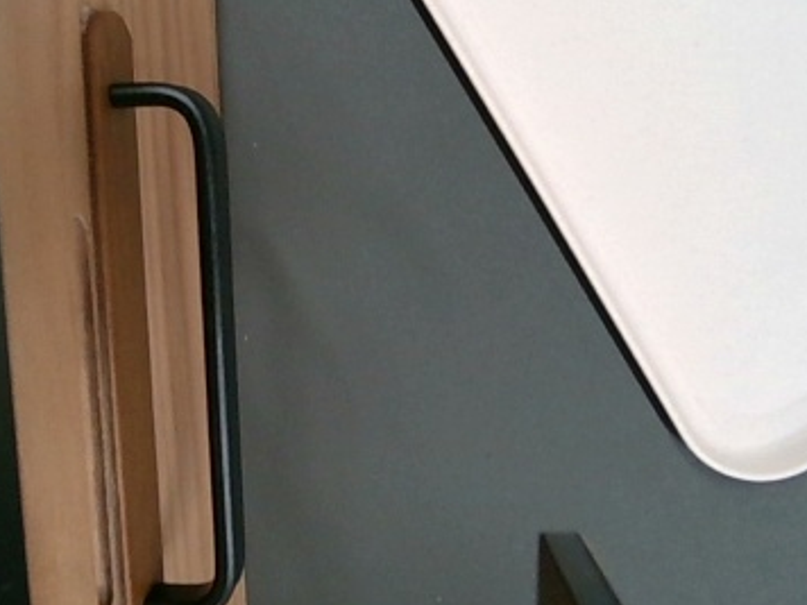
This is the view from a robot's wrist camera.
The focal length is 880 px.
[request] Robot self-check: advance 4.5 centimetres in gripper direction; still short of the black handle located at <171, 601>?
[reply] Yes
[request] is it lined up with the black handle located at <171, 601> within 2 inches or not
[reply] No
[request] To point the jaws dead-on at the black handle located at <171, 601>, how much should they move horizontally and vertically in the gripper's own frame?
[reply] Left: 4.0 centimetres, then down: 7.3 centimetres
